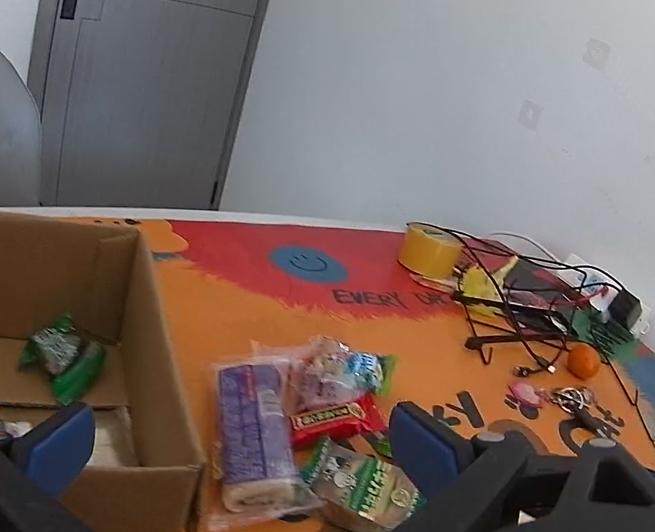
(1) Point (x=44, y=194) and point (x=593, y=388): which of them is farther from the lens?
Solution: point (x=44, y=194)
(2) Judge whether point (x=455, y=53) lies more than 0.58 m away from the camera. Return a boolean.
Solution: true
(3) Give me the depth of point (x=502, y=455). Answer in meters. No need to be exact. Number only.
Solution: 0.1
